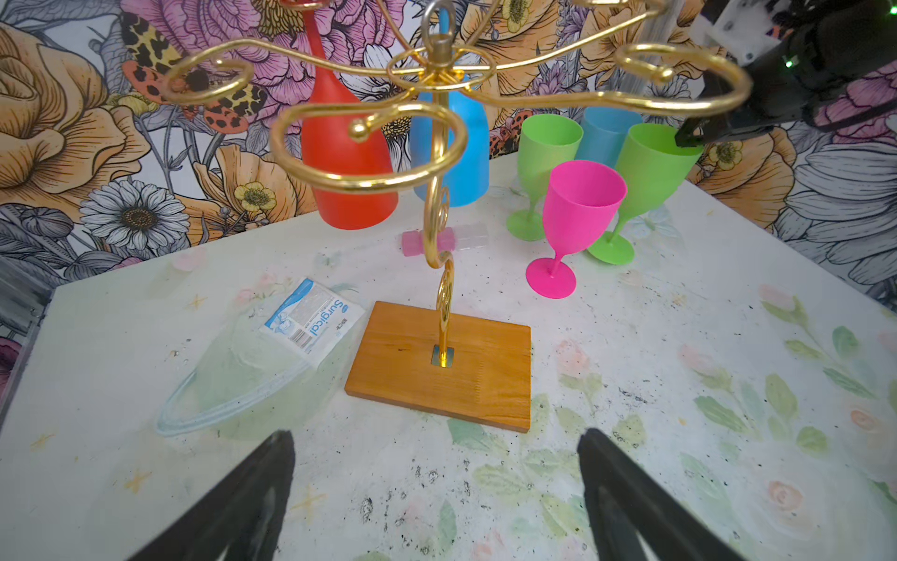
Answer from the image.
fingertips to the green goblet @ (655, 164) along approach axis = 324 millimeters
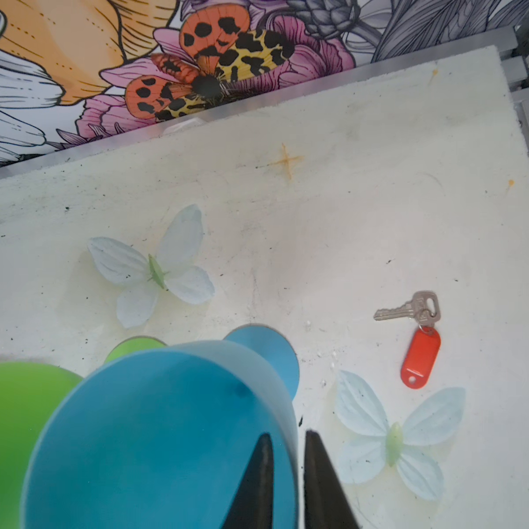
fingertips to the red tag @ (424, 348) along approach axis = 130 millimeters
